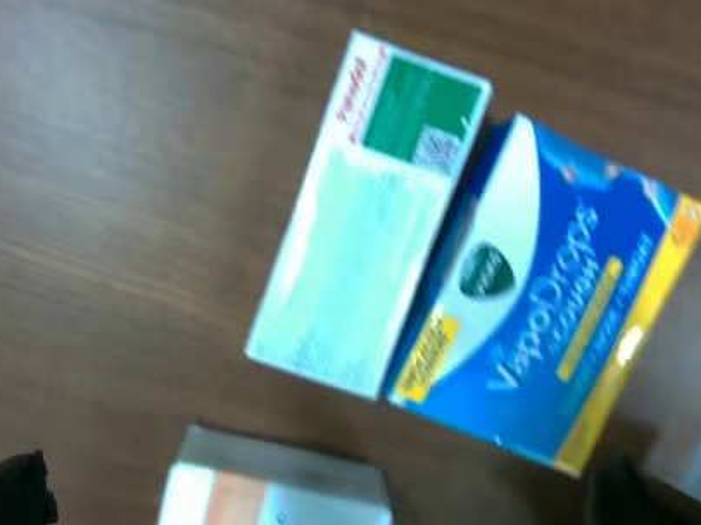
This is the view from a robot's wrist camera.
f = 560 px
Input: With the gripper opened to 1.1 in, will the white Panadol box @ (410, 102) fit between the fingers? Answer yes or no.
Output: no
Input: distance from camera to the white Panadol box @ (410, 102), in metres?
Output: 0.194 m or so.
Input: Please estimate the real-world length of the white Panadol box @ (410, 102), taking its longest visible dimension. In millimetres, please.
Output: I'd say 119 mm.
